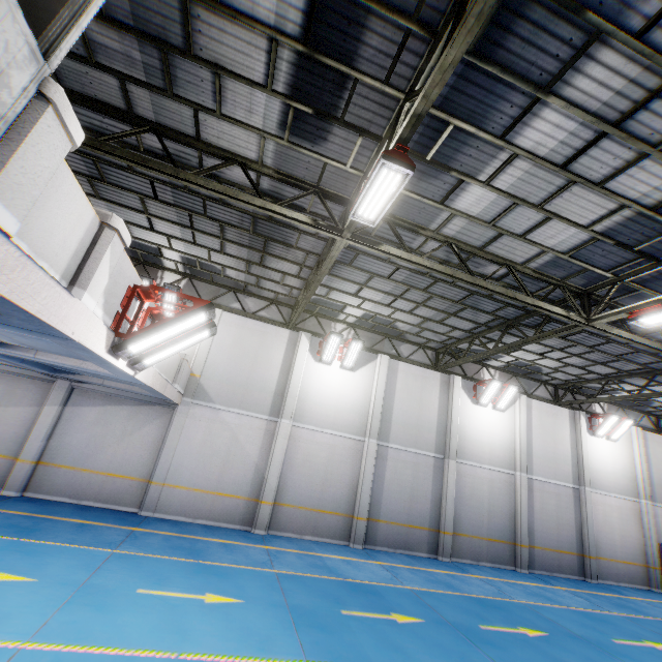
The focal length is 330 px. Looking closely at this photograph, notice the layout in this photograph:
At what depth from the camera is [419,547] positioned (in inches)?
544

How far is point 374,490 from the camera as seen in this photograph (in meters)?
14.0

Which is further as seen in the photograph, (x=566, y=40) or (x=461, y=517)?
(x=461, y=517)

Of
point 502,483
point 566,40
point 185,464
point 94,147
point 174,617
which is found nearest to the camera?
point 566,40

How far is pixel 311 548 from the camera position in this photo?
11641 mm

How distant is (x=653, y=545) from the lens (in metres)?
17.0

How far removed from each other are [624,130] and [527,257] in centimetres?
374

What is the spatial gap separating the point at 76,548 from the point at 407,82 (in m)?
12.0

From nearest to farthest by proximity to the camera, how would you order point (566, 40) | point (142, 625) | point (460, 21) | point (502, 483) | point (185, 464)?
point (460, 21)
point (566, 40)
point (142, 625)
point (185, 464)
point (502, 483)

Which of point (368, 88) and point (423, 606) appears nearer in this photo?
point (368, 88)

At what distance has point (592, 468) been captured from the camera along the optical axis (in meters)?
17.6

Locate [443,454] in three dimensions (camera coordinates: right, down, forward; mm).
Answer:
(5202, 5730, 15344)

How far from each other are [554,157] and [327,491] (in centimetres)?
1290

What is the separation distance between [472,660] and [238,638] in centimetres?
455

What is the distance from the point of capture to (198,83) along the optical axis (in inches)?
249

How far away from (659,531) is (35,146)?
2774cm

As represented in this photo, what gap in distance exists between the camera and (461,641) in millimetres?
7090

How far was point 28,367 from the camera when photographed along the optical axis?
9617 millimetres

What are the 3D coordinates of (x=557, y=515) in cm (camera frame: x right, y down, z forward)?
(1103, 901, 1616)

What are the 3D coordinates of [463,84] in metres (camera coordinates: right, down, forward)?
(2.20, -4.08, 5.47)

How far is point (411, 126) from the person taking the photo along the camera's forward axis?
16.7 ft

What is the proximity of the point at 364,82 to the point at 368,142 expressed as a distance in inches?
45.6

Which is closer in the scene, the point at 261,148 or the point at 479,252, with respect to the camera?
the point at 261,148
